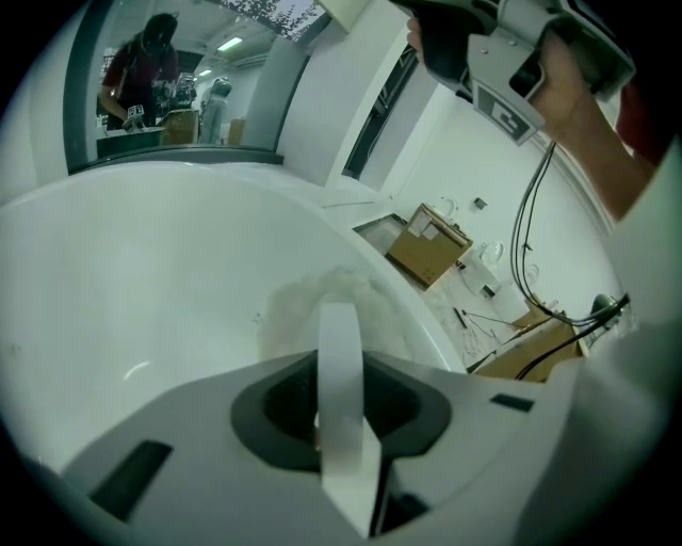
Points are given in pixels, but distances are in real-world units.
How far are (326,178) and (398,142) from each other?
92.3 centimetres

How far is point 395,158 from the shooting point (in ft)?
3.677

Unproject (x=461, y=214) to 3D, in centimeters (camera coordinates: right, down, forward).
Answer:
(174.9, -83.0, 192.5)

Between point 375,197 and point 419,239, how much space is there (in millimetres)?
528

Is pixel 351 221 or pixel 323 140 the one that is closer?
pixel 323 140

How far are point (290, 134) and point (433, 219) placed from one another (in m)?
1.043

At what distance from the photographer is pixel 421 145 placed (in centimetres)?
135.0

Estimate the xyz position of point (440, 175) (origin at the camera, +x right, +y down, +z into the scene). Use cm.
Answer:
(138.0, -133.9, 181.1)

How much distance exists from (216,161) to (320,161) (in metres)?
0.420

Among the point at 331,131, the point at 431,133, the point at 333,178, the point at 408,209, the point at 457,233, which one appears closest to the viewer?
the point at 331,131

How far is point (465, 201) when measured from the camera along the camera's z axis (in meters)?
1.826

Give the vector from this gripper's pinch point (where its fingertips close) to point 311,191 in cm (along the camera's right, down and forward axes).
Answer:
(-12.8, -39.1, 51.3)

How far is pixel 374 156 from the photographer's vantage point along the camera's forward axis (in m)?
1.184

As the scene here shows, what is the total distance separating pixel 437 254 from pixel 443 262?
0.282ft

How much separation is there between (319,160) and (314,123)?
0.172 meters

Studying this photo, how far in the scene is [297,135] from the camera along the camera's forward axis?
59.9 cm

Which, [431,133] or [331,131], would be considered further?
[431,133]

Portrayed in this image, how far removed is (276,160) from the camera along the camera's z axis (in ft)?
2.176

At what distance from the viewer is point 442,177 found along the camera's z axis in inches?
71.48

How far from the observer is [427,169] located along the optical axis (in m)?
1.836

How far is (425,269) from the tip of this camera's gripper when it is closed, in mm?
1305

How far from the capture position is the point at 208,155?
408 millimetres

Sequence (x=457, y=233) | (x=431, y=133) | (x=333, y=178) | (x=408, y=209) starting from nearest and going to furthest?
1. (x=333, y=178)
2. (x=457, y=233)
3. (x=431, y=133)
4. (x=408, y=209)

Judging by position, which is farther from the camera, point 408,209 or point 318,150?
point 408,209

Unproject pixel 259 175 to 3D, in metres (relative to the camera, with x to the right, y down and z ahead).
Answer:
(-0.296, -0.355, 0.499)

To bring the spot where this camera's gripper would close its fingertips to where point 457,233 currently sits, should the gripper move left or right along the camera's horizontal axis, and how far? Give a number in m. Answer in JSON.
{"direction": "right", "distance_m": 0.838}
